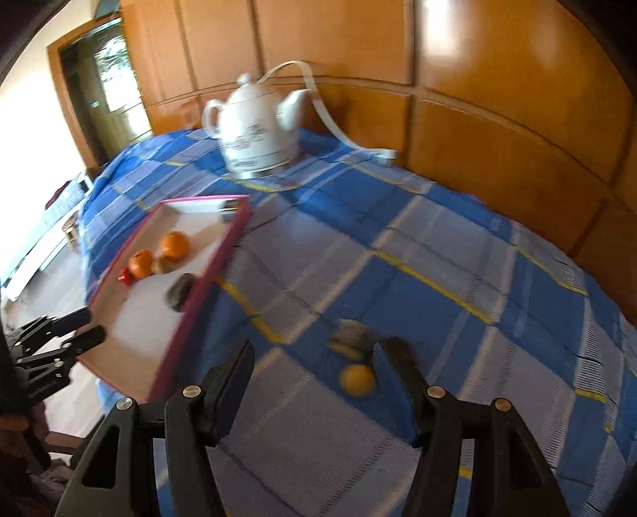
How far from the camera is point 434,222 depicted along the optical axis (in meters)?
0.312

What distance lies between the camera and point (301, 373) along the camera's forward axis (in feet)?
0.681

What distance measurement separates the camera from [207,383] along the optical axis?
79 mm

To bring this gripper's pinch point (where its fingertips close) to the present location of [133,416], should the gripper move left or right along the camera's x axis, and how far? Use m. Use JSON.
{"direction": "left", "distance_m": 0.061}

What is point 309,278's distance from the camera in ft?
0.884

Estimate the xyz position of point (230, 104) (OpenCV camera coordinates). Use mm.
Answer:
(-146, -306, 332)

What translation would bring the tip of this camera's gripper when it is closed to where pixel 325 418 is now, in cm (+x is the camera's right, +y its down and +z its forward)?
(0.9, 8.2, 5.3)

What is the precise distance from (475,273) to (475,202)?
16.9cm

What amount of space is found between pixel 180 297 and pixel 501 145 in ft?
1.623

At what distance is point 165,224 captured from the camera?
0.357 metres

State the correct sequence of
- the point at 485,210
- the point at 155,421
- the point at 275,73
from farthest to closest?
the point at 275,73, the point at 485,210, the point at 155,421

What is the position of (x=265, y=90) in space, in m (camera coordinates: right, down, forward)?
(-0.082, -0.323, 0.324)

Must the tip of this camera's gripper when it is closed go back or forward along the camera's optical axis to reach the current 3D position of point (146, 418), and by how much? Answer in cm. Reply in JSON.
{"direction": "back", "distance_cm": 7.0}

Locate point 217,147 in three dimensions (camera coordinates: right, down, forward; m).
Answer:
(-0.237, -0.323, 0.511)

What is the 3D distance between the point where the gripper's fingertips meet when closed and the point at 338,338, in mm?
77

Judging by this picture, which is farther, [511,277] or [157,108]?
[157,108]

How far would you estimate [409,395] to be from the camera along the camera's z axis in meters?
0.073

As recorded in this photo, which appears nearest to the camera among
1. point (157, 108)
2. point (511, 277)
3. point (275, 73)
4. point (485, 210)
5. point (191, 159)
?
point (511, 277)

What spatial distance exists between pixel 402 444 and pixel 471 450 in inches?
2.81

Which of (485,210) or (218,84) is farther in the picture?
(218,84)

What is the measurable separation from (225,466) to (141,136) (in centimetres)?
464.9

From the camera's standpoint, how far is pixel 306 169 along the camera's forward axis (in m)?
0.415

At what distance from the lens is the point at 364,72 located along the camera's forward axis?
31.7 centimetres

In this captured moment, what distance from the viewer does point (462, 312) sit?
229 mm

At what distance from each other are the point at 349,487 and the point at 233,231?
11.80 inches

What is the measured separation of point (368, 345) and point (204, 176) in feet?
1.495
